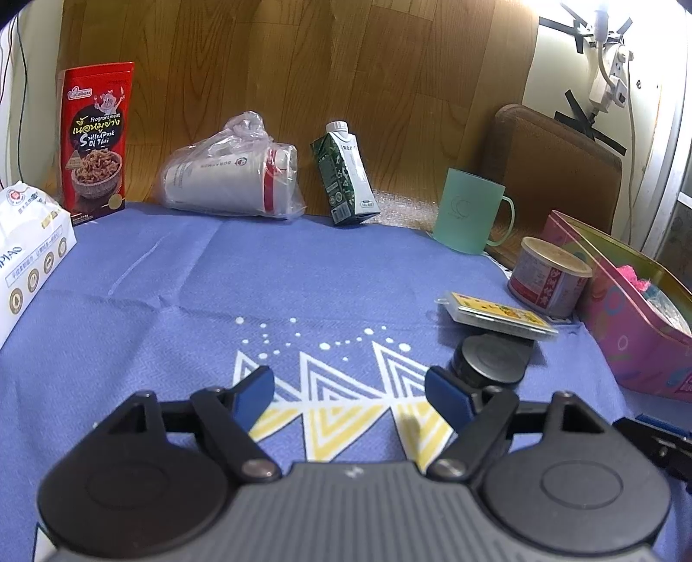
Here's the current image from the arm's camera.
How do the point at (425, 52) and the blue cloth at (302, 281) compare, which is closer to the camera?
The blue cloth at (302, 281)
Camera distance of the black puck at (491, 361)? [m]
About 0.152 metres
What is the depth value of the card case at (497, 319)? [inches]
About 7.7 inches
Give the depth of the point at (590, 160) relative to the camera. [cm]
About 40.9 centimetres
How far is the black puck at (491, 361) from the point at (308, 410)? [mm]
About 94 millimetres
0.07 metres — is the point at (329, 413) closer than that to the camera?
No
